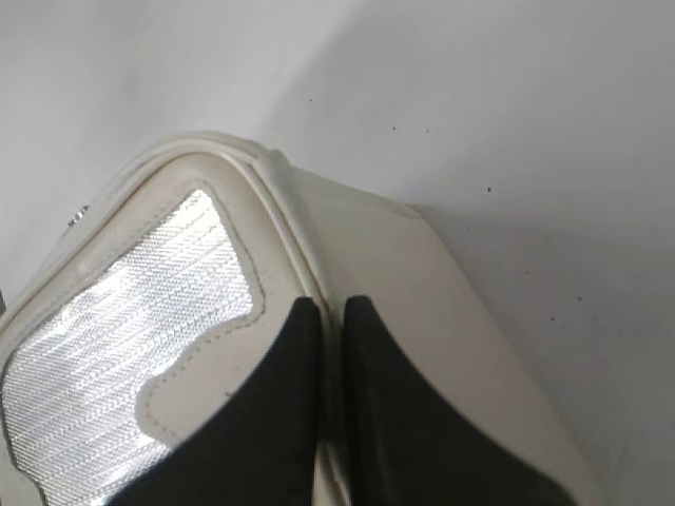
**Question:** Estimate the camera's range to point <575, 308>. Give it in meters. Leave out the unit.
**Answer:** 0.218

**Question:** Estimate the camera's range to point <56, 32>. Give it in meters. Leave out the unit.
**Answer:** 0.476

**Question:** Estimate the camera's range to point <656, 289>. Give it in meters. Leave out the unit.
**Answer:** 0.203

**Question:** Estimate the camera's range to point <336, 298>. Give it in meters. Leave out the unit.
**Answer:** 0.122

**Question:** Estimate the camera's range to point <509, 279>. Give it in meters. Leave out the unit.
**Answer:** 0.233

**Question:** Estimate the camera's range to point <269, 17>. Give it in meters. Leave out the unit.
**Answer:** 0.330

